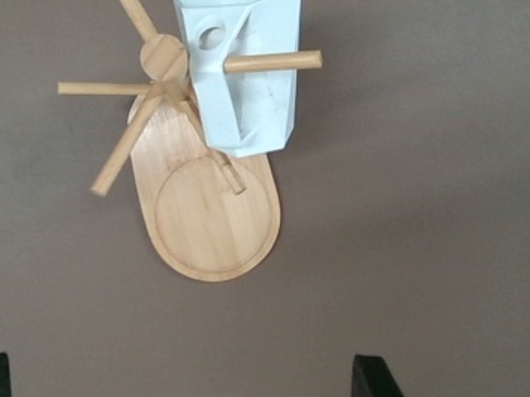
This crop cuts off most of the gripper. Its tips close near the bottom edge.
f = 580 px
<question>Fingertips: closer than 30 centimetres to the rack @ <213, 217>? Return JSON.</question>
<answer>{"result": false}</answer>
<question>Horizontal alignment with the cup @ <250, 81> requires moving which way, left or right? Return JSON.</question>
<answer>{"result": "right"}</answer>
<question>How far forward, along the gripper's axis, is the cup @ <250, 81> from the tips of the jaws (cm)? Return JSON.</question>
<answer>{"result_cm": 20.3}</answer>
